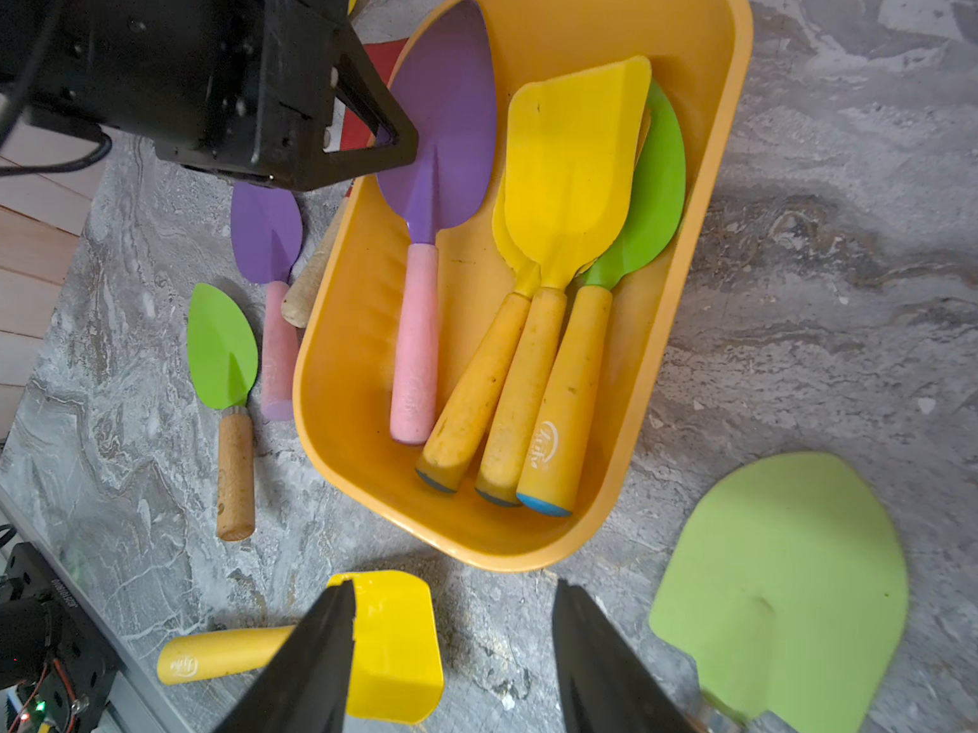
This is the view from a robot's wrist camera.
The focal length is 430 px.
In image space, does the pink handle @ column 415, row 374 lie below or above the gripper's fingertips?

above

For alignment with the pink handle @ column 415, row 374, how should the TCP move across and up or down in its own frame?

left by 2.5 cm, down by 2.0 cm

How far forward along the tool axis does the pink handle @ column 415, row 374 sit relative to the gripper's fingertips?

14.3 cm

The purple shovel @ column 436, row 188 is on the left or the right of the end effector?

left

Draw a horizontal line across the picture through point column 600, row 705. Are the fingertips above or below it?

above

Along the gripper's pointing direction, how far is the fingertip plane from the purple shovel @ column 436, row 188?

19.0 cm

